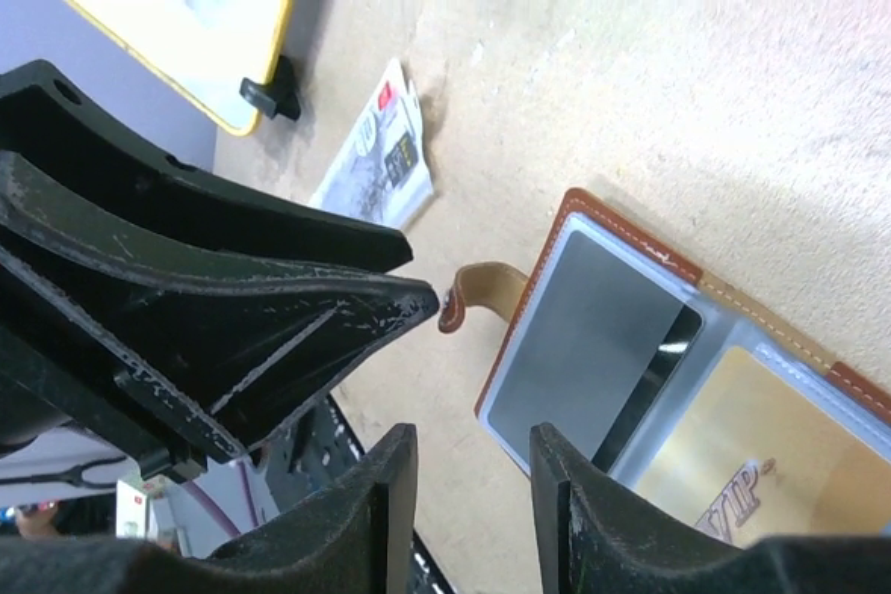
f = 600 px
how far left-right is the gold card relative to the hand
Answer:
Right 75 mm
